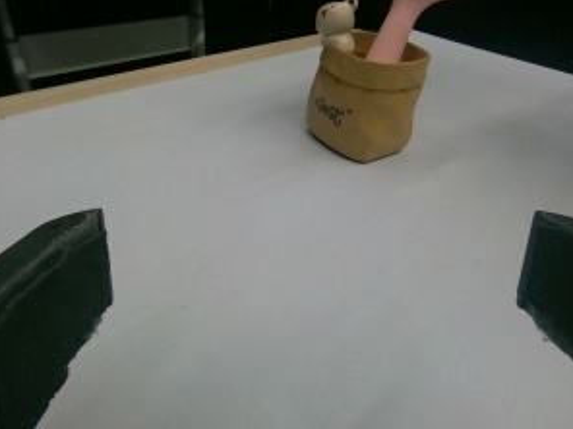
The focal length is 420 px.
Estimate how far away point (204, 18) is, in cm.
187.0
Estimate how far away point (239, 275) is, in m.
0.221
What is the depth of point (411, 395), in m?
0.175
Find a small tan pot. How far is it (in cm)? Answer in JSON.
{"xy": [362, 95], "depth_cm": 28.7}
